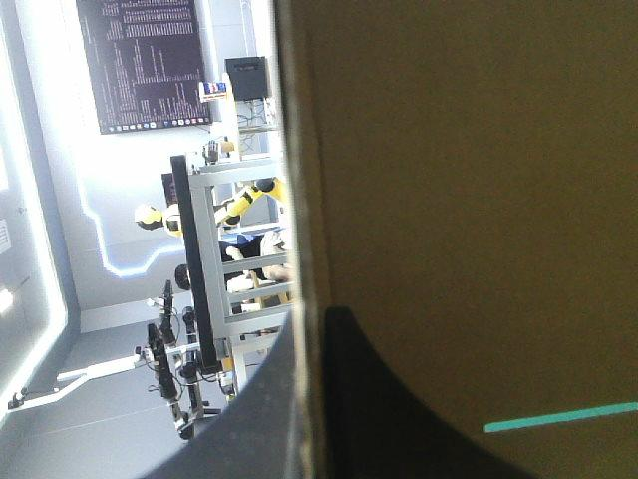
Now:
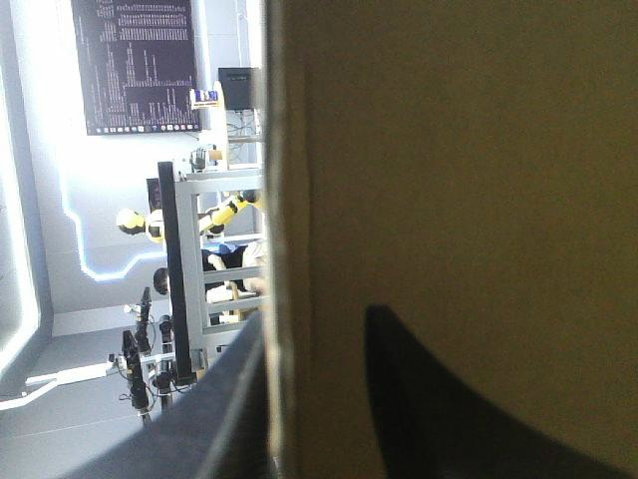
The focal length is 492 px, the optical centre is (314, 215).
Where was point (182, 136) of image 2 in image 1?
[194, 129]
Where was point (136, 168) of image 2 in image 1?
[149, 164]
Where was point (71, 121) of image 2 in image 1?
[84, 121]
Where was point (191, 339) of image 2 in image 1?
[215, 329]
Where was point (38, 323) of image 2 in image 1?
[65, 321]
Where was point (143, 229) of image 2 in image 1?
[161, 223]
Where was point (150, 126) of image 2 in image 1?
[161, 121]
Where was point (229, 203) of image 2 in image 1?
[244, 193]
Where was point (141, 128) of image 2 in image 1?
[152, 124]
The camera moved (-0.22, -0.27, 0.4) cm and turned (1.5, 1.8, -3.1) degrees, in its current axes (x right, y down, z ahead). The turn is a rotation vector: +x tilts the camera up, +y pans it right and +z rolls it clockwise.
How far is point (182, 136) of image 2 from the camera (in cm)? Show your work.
Match in image 1: (194, 129)
Lens distortion: small
Without the rotation = (194, 129) rotated by (-1.5, -1.8, 3.1) degrees = (183, 135)
Parallax in x = 183 - 182 = 1 px, too small to triangulate
Estimated depth ~ 474.0 cm
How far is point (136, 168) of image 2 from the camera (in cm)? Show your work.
Match in image 1: (149, 164)
Lens distortion: small
Without the rotation = (149, 164) rotated by (-1.5, -1.8, 3.1) degrees = (135, 167)
Parallax in x = 135 - 136 = -1 px, too small to triangulate
Estimated depth ~ 469.8 cm
